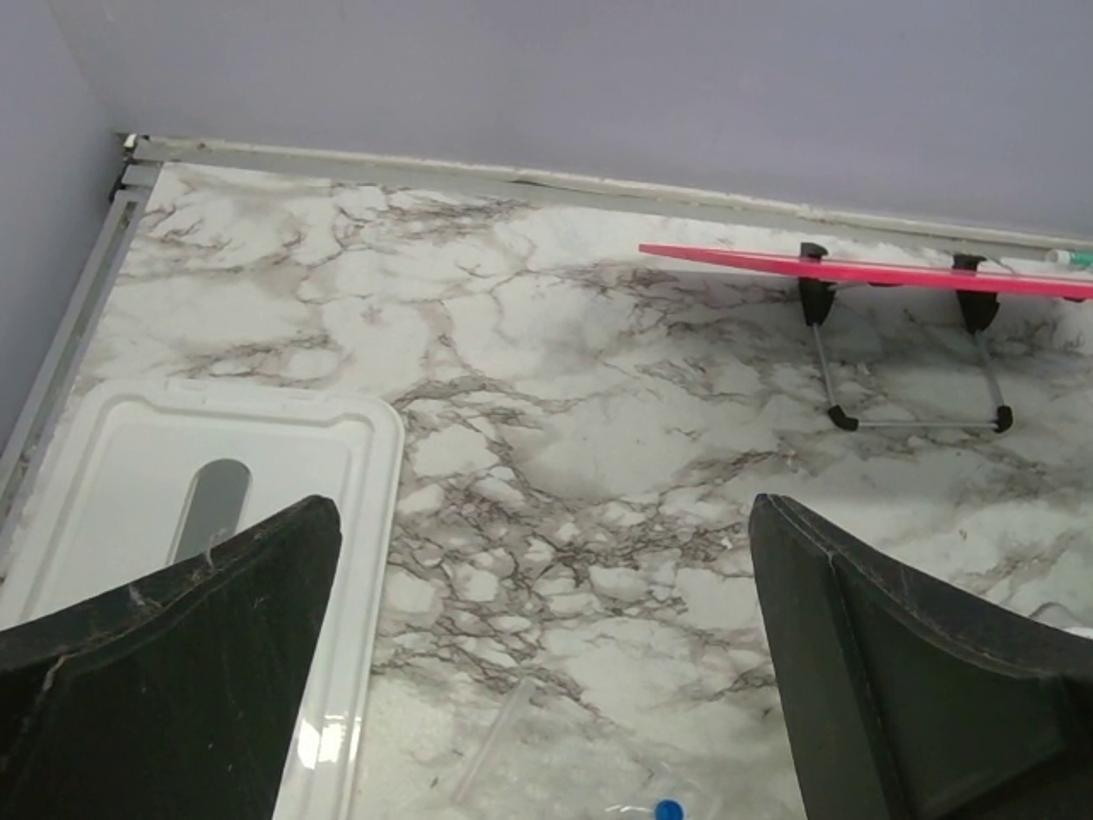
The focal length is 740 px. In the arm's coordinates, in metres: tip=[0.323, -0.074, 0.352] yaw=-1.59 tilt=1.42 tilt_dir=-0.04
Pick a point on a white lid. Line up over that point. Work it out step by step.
White lid: at (144, 496)
Spot straight below the gripper: (484, 743)
Gap right in the picture ≈ -0.222 m
Gap up in the picture ≈ 0.137 m
Picture right, in the arm's axes = (cos(yaw), sin(yaw)) = (cos(-1.59), sin(-1.59)) = (-0.019, -1.000)
Picture up, in the arm's axes = (-sin(yaw), cos(yaw)) = (1.000, -0.019)
Move = gap right · picture right + gap up · picture up = -0.222 · (-0.019, -1.000) + 0.137 · (1.000, -0.019) = (0.141, 0.219) m
Target = tip + move = (0.323, -0.074) + (0.141, 0.219) = (0.464, 0.145) m
Length of the move = √(0.141² + 0.219²) = 0.260 m
Lined up already (within 0.02 m)? 0.260 ≥ 0.02, so no
